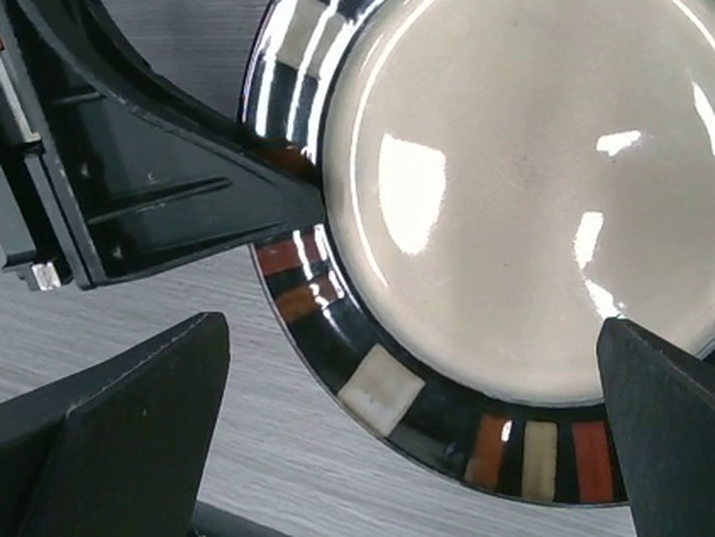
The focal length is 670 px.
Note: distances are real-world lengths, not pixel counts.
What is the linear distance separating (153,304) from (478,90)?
0.656ft

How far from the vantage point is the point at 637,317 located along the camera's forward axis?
0.211 metres

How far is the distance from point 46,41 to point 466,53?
132 millimetres

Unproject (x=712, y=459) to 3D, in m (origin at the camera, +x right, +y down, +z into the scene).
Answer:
(0.050, 0.027, 0.089)

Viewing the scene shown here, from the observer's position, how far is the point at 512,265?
9.05 inches

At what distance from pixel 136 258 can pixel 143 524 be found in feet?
0.474

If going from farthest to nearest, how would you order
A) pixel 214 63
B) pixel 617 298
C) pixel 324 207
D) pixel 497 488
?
1. pixel 214 63
2. pixel 324 207
3. pixel 497 488
4. pixel 617 298

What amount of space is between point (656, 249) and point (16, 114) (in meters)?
0.206

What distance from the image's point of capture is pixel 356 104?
0.246m

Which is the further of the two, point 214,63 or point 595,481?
point 214,63

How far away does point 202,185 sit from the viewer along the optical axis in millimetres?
239

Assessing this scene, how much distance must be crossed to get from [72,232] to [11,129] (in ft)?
0.120

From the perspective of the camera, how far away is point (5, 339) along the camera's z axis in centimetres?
40.9

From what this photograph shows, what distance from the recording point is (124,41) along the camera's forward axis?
10.15 inches

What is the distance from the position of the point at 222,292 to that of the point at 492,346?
136 millimetres

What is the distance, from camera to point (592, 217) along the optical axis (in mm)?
213

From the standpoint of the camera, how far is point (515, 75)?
0.711 feet

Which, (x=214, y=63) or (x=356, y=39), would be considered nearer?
(x=356, y=39)

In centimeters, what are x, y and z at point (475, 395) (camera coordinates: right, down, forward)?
(4.4, 4.7, 24.3)

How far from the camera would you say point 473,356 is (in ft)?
0.794

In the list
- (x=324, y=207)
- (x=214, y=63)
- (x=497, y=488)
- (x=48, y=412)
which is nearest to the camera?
(x=48, y=412)

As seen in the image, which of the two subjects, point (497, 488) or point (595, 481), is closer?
point (595, 481)

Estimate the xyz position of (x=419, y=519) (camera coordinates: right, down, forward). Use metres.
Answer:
(0.027, 0.108, 0.287)
